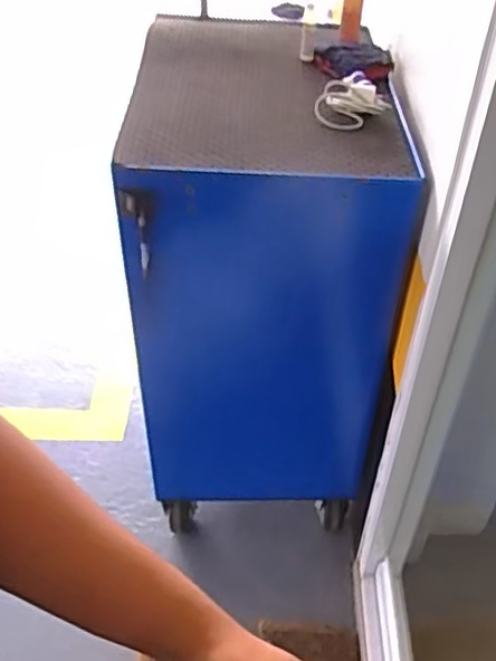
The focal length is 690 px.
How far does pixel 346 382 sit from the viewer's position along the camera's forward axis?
54.37 inches

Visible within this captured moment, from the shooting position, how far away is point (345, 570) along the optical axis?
158.5 centimetres

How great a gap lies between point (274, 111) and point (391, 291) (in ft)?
1.23

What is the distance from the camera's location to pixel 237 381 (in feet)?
4.61

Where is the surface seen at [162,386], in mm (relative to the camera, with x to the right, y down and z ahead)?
(-168, 115, 1409)

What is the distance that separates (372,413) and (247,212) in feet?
1.71

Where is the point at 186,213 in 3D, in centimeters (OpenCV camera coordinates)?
(-9.3, -18.2, 112.6)

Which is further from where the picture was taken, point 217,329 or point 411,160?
point 217,329

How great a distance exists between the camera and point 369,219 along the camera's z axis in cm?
111.0

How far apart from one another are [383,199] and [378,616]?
2.925ft

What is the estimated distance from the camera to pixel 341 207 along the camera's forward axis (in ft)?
3.60

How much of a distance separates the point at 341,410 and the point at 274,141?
1.806ft

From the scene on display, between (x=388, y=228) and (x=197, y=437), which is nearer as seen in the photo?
(x=388, y=228)

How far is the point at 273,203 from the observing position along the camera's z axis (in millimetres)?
1101

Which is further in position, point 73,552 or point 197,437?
point 197,437

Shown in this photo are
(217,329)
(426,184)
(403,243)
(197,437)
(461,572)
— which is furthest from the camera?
(461,572)

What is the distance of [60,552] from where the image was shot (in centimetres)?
43.5

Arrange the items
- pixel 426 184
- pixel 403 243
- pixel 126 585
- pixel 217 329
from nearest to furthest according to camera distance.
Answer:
pixel 126 585 < pixel 426 184 < pixel 403 243 < pixel 217 329

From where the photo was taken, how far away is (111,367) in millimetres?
2573

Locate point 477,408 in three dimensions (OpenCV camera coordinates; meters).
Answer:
(0.475, 0.159, 1.375)

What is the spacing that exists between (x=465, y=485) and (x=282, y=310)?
589 millimetres

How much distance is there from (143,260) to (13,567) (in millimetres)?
734

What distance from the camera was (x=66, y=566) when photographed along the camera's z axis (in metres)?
0.44
